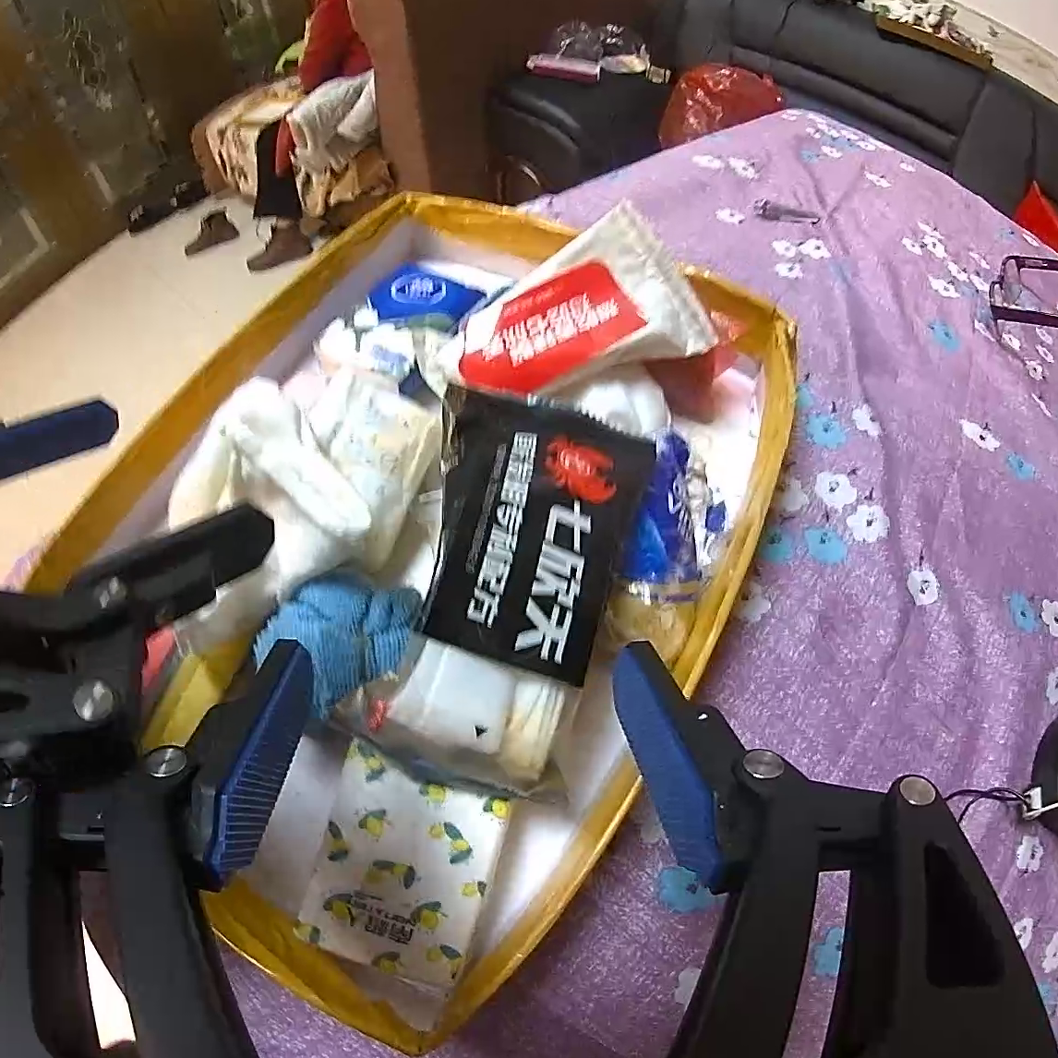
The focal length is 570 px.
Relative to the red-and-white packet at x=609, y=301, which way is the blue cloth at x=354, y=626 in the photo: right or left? left
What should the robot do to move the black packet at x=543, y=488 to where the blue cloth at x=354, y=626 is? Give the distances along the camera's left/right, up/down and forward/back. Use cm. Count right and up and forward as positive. (-6, -4, 1)
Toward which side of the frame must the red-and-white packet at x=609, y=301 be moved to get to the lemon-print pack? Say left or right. left
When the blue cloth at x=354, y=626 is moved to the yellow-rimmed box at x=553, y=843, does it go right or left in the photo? right
